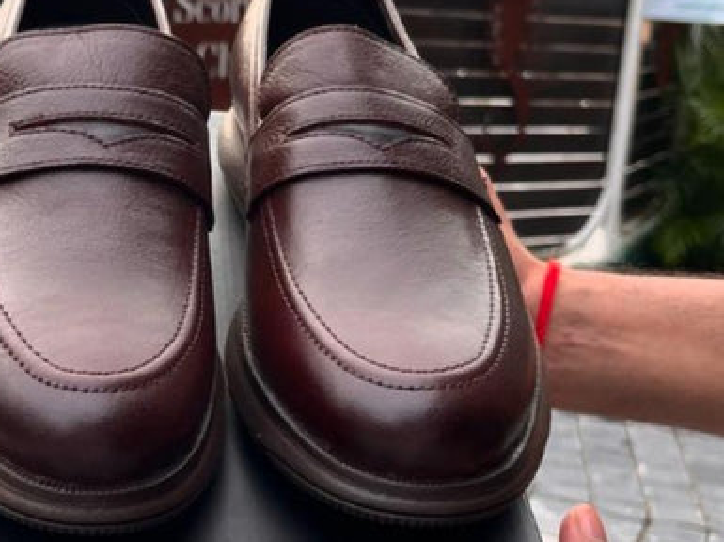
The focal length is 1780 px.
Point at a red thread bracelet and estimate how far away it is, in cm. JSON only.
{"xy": [546, 300], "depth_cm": 84.4}
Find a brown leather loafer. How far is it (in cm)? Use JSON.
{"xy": [72, 256], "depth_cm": 57.8}
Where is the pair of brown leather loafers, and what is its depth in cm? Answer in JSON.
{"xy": [128, 256], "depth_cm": 58.4}
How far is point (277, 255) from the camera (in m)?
0.605
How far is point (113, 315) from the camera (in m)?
0.557
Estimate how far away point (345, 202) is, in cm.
60.9
